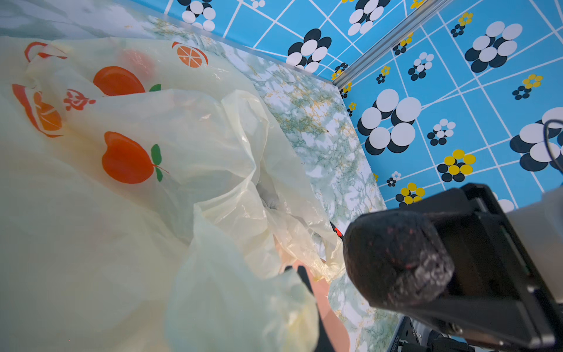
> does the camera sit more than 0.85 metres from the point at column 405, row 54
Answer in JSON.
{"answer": false}
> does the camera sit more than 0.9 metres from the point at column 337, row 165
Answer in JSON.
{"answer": false}
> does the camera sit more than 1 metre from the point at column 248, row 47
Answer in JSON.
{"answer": false}
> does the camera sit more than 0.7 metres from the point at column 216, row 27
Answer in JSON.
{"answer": false}
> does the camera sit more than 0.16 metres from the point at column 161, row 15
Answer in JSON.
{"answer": true}
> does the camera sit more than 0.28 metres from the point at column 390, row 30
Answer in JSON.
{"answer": true}
